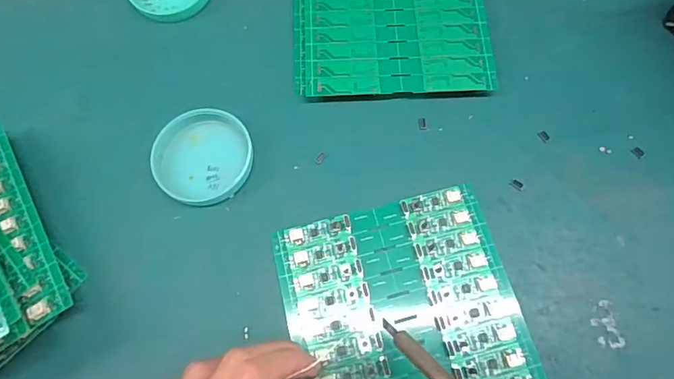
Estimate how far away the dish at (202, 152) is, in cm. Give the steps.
Edges: (149, 156), (253, 156)
Physical size ≈ 6.9 cm
Apparent size = 253 - 149 = 104 px
Focal length ≈ 480 px
Depth = focal length * physical size / apparent size = 480 * 6.9 / 104 = 31.8 cm
